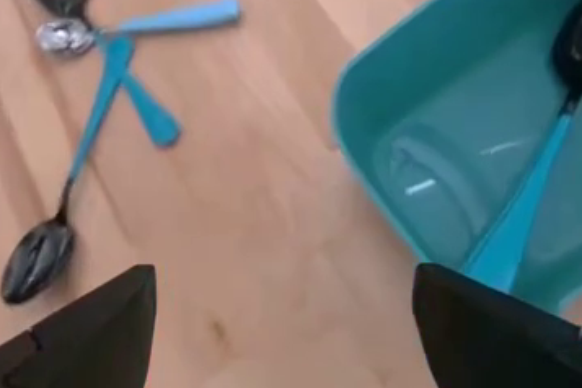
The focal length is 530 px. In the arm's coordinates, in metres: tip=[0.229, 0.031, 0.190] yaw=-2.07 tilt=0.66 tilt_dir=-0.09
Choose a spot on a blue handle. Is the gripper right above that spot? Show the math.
Blue handle: at (119, 49)
Spot straight below the gripper: (359, 308)
Gap right in the picture ~ -0.159 m
Gap up in the picture ~ 0.185 m
Picture right, in the arm's axes = (cos(yaw), sin(yaw)) = (cos(-2.07), sin(-2.07)) = (-0.479, -0.878)
Picture up, in the arm's axes = (-sin(yaw), cos(yaw)) = (0.878, -0.479)
Move = gap right * picture right + gap up * picture up = -0.159 * (-0.479, -0.878) + 0.185 * (0.878, -0.479) = (0.239, 0.051) m
Target = tip + move = (0.229, 0.031) + (0.239, 0.051) = (0.468, 0.082) m
Length of the move = sqrt(0.239**2 + 0.051**2) = 0.244 m
Lined up (within 0.02 m)? 0.244 >= 0.02, so no
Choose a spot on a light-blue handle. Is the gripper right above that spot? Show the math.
Light-blue handle: at (199, 17)
Spot straight below the gripper: (359, 308)
Gap right in the picture ~ -0.097 m
Gap up in the picture ~ 0.200 m
Picture right, in the arm's axes = (cos(yaw), sin(yaw)) = (cos(-2.07), sin(-2.07)) = (-0.479, -0.878)
Picture up, in the arm's axes = (-sin(yaw), cos(yaw)) = (0.878, -0.479)
Move = gap right * picture right + gap up * picture up = -0.097 * (-0.479, -0.878) + 0.200 * (0.878, -0.479) = (0.222, -0.011) m
Target = tip + move = (0.229, 0.031) + (0.222, -0.011) = (0.451, 0.020) m
Length of the move = sqrt(0.222**2 + (-0.011)**2) = 0.222 m
Lined up (within 0.02 m)? 0.222 >= 0.02, so no
